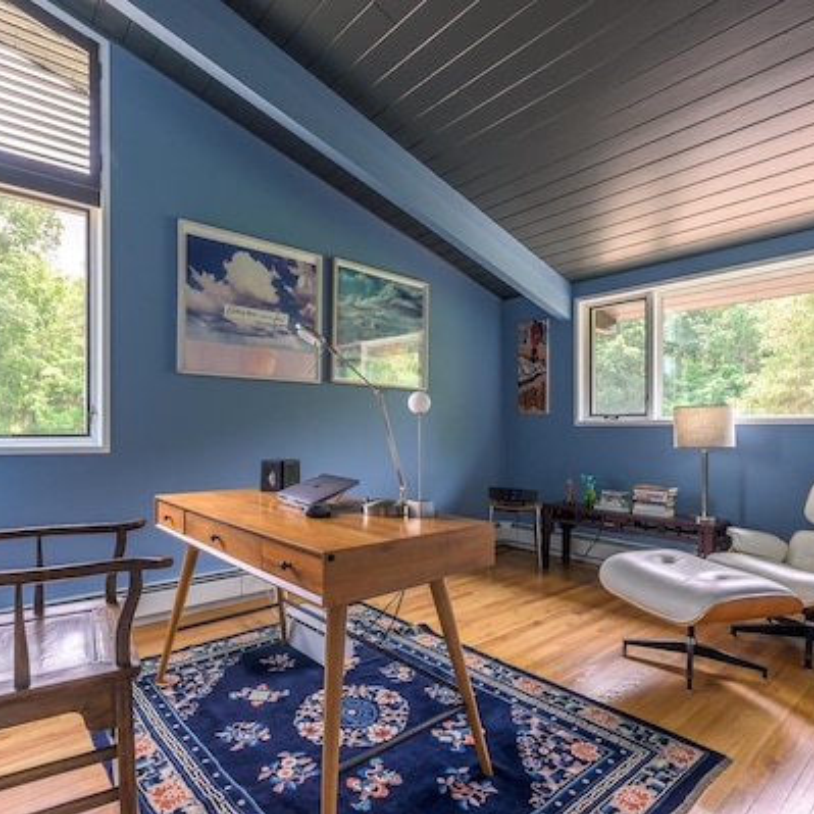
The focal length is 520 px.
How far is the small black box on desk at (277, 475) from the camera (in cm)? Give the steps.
Edges: (259, 475), (300, 475)
True size ≈ 18.3 cm
Apparent size = 300 - 259 = 41 px
Depth = focal length * true size / apparent size = 520 * 18.3 / 41 = 232.1 cm
